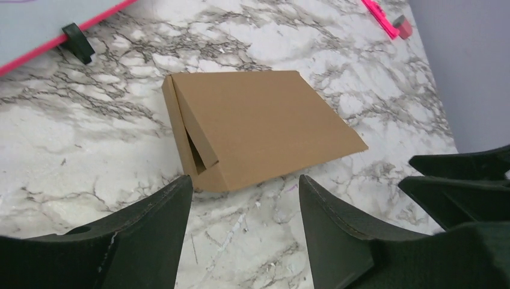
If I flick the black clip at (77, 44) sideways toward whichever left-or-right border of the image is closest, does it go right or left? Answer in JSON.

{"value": "left"}

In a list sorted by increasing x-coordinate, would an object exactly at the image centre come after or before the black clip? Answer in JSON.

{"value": "after"}

